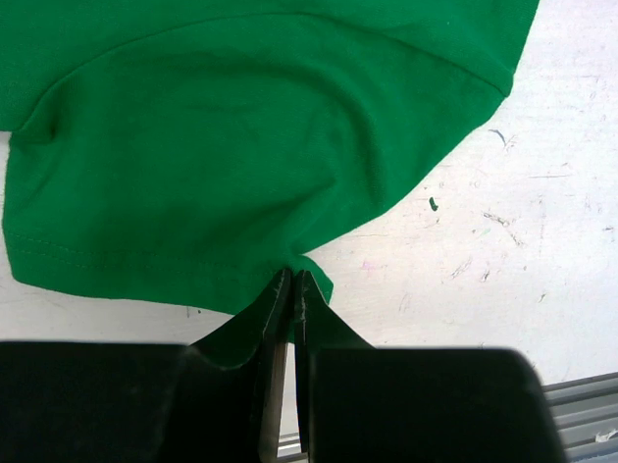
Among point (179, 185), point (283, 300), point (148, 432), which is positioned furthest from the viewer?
point (179, 185)

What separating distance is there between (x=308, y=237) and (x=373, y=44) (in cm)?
8.6

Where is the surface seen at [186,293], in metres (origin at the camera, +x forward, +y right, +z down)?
(0.172, -0.055, 0.028)

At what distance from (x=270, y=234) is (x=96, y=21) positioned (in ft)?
0.325

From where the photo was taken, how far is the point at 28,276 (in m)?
0.154

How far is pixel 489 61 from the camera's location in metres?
0.162

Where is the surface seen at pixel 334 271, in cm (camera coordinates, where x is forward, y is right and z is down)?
(19.9, 1.3, 2.1)

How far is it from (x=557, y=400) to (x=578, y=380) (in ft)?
0.075

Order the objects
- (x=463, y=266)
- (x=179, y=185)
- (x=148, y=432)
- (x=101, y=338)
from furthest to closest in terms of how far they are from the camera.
(x=463, y=266) → (x=101, y=338) → (x=179, y=185) → (x=148, y=432)

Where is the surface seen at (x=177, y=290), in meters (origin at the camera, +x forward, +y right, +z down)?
(0.171, -0.059, 0.026)

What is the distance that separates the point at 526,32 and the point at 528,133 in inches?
1.91

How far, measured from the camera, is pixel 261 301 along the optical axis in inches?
4.35

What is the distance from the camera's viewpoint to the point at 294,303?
4.44 inches

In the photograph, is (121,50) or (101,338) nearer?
(121,50)

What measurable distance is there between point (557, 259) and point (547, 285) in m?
0.019

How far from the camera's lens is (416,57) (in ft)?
0.516

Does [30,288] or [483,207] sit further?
[483,207]

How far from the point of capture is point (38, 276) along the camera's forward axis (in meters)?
0.154

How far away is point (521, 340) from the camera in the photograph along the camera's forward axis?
25.7cm

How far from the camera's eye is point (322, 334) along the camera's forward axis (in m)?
0.087

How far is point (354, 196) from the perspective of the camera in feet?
0.585

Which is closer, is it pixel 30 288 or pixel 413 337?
pixel 30 288
